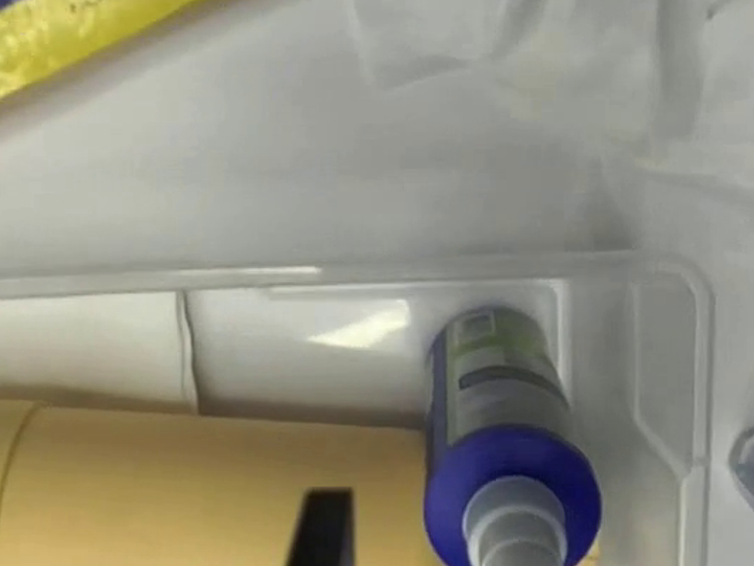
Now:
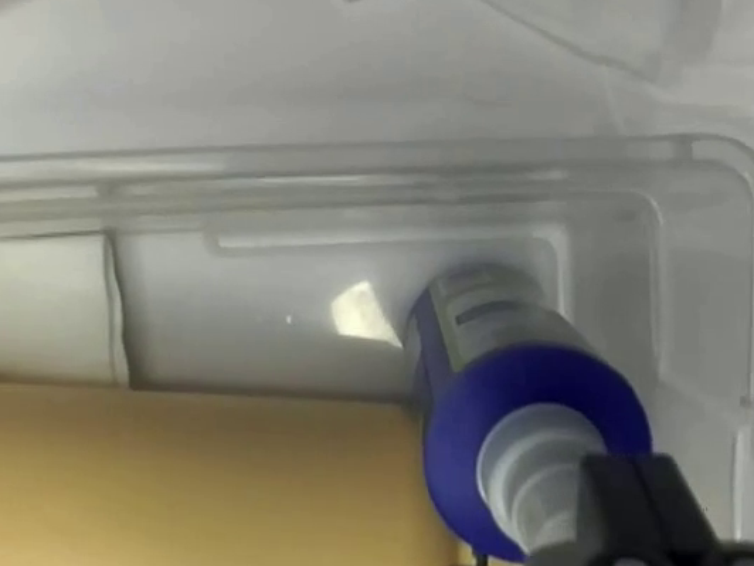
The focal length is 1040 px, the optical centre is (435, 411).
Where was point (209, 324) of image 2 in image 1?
[263, 354]
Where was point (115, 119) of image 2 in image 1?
[186, 186]
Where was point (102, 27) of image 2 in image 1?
[176, 110]
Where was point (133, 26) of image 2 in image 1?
[201, 109]
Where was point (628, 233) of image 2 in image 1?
[619, 283]
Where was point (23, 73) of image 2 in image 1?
[111, 148]
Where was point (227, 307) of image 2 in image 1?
[278, 340]
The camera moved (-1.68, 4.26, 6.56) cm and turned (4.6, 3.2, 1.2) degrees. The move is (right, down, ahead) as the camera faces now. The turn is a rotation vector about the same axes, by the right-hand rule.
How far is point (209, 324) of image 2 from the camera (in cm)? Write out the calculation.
Same point in image 1: (263, 354)
Lens distortion: small
Corrected for the turn = (263, 354) rotated by (-4.6, -3.2, -1.2) degrees = (203, 442)
Parallax in y = 442 - 324 = 118 px
Pixels from centre = 442 - 411 = 31 px
Depth = (focal length * move down - pixels from centre * move ahead) / parallax = (1040 * 4.26 - 31 * 6.56) / 118 = (4430.4 - 203.36) / 118 = 4227.04 / 118 = 35.8 cm
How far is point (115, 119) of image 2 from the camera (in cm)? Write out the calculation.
Same point in image 1: (186, 186)
Lens distortion: small
Corrected for the turn = (186, 186) rotated by (-4.6, -3.2, -1.2) degrees = (124, 275)
Parallax in y = 275 - 119 = 156 px
Pixels from centre = 275 - 411 = -136 px
Depth = (focal length * move down - pixels from centre * move ahead) / parallax = (1040 * 4.26 - (-136) * 6.56) / 156 = (4430.4 - (-892.16)) / 156 = 5322.56 / 156 = 34.1 cm
